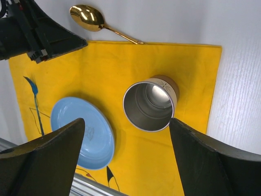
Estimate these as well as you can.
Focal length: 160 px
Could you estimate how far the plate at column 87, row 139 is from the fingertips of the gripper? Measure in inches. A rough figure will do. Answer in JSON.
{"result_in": 12}

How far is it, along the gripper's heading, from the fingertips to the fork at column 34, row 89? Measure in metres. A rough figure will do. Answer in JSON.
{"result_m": 0.23}

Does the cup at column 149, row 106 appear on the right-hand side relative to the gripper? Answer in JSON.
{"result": true}

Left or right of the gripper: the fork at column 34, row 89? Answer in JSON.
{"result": "left"}

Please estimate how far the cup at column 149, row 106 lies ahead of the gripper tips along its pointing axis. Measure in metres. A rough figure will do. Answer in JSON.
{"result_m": 0.10}

